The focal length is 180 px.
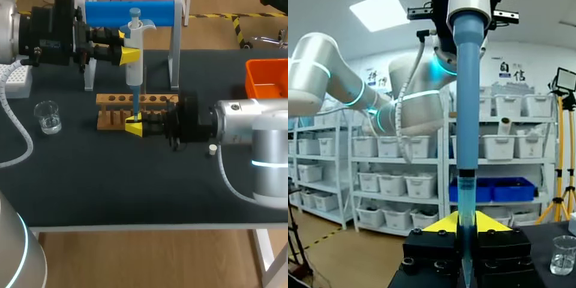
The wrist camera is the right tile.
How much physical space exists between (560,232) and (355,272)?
1.609 meters

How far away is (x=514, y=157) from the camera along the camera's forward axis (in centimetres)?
170.8

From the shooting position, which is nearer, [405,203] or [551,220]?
[551,220]

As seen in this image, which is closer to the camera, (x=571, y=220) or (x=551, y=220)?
(x=571, y=220)

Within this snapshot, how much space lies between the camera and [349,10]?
5.262 ft

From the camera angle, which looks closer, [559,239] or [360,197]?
[559,239]

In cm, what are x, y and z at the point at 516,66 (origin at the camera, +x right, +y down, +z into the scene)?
(110.1, -108.4, 214.3)

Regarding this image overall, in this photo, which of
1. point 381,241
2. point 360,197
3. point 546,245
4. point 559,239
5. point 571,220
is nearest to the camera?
point 559,239

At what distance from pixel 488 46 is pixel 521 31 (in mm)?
530

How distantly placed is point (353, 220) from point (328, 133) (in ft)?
4.741

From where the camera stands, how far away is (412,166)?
7.753 feet

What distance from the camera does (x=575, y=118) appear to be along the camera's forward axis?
1887 millimetres

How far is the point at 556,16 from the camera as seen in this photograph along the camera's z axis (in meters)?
1.386

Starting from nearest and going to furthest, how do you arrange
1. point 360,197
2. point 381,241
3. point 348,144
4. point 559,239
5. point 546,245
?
point 559,239 → point 546,245 → point 381,241 → point 348,144 → point 360,197

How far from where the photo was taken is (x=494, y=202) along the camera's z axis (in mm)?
1620

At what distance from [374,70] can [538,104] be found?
7.949 feet

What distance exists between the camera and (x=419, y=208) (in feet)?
7.033

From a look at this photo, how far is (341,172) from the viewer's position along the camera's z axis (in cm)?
265.2

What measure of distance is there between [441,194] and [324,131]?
230.8 cm

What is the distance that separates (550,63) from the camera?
2009 mm

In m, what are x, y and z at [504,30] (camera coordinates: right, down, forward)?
(0.886, -1.526, 1.948)

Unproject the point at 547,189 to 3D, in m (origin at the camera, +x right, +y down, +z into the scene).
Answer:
(1.419, 0.570, 1.890)

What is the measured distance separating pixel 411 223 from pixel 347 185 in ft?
3.691
